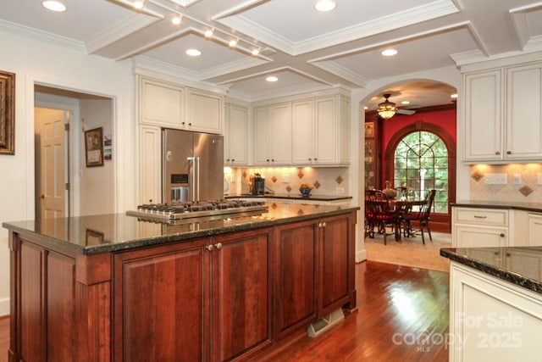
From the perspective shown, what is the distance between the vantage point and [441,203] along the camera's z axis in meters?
7.75

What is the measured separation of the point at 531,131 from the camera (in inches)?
140

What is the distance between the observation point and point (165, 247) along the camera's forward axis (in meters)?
1.75

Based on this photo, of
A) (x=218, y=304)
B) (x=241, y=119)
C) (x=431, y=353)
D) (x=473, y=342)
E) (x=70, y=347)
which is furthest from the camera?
(x=241, y=119)

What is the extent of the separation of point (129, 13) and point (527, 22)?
11.0 ft

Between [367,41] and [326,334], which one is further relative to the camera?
[367,41]

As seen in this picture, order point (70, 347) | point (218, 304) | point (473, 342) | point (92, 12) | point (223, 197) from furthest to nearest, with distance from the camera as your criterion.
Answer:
point (223, 197)
point (92, 12)
point (218, 304)
point (70, 347)
point (473, 342)

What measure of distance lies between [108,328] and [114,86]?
9.80 ft

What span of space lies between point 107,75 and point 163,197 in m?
1.46

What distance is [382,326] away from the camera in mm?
2871

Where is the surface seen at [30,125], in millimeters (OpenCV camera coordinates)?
(-2201, -511, 3279)

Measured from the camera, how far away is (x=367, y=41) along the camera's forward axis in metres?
3.28

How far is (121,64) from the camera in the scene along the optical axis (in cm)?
387

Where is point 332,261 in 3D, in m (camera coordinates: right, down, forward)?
(0.50, 0.65, 2.92)

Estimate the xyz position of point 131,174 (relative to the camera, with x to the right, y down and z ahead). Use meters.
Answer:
(-1.54, -0.08, 3.98)

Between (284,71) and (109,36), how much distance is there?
6.47ft

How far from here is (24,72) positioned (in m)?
3.19

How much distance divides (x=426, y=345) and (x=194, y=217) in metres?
1.87

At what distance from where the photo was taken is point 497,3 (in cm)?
256

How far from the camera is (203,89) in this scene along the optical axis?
185 inches

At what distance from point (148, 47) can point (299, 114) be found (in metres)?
2.51

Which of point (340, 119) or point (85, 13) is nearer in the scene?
point (85, 13)

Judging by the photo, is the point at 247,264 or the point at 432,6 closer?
the point at 247,264
